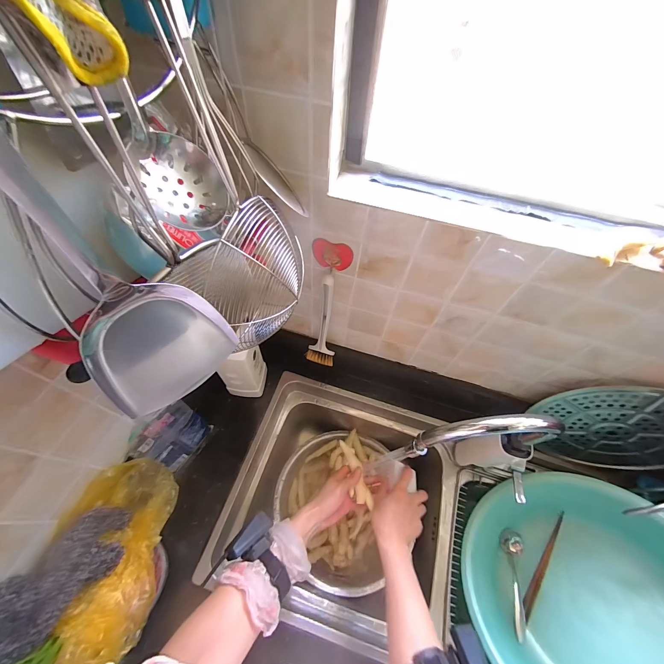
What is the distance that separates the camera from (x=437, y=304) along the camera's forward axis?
1.469 ft

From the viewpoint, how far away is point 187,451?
0.572 meters

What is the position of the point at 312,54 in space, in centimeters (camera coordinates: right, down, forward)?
(-1.8, -24.8, 25.5)

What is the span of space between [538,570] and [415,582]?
15.43 inches

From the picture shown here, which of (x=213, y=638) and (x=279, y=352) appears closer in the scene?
(x=213, y=638)

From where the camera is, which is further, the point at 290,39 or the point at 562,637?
the point at 562,637

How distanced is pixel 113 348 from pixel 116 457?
15.68 inches

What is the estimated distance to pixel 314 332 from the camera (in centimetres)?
64.1

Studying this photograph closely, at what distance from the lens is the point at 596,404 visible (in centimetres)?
49.6

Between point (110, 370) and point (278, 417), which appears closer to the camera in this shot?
point (110, 370)

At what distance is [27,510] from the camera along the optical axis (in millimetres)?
358

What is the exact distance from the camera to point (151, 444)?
0.520m

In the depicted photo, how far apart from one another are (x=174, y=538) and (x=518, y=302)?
2.381 feet

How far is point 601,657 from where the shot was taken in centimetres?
49.6

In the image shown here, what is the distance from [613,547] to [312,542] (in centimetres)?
58.8

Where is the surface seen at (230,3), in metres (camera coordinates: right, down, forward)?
(-0.087, -0.280, 0.243)

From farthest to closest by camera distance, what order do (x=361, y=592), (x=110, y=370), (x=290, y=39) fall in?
1. (x=361, y=592)
2. (x=290, y=39)
3. (x=110, y=370)

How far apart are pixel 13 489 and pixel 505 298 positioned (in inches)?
26.31

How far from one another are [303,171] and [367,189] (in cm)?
8.2

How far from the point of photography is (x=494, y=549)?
0.622 m

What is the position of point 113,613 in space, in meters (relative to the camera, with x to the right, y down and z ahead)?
(-0.303, 0.390, 0.395)

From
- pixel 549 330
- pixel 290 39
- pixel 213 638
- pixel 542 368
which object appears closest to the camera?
pixel 290 39

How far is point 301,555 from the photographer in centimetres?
43.3
